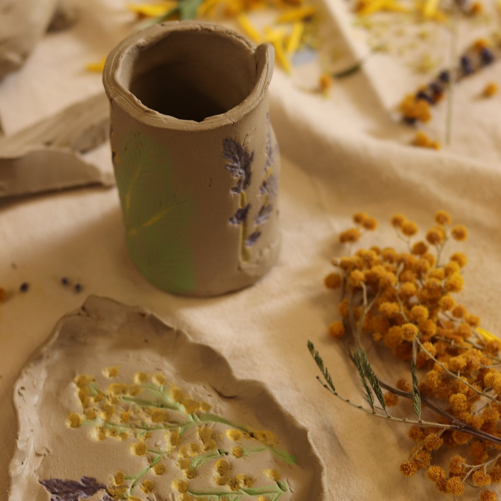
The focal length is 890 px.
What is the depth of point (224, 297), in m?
0.381
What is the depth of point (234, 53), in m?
0.346
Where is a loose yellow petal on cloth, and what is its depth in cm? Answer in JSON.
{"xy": [297, 14], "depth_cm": 50.1}
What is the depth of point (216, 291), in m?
0.375
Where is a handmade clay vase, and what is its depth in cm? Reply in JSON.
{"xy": [195, 156], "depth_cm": 32.2}
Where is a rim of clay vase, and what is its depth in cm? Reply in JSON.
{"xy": [155, 37], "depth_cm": 34.3}
